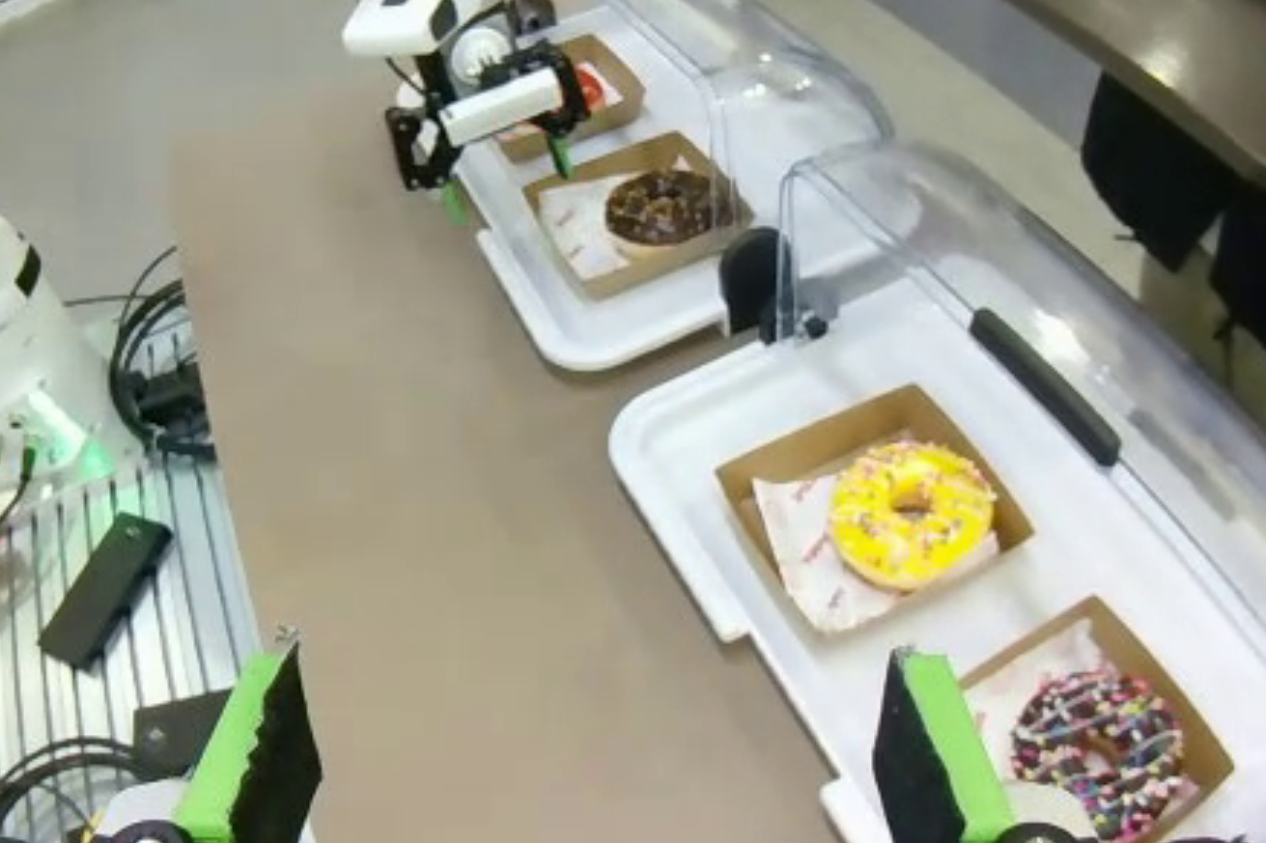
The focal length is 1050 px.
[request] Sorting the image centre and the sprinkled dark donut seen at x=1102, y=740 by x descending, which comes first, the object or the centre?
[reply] The object
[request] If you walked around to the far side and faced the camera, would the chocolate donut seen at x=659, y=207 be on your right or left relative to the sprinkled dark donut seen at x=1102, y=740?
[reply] Right
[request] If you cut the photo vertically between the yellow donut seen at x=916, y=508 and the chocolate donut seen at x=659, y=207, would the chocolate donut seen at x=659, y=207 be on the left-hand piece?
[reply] Yes
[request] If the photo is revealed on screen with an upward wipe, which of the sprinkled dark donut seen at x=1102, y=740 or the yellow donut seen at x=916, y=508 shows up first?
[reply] The sprinkled dark donut
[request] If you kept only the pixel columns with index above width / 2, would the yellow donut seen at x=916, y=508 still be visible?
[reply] Yes
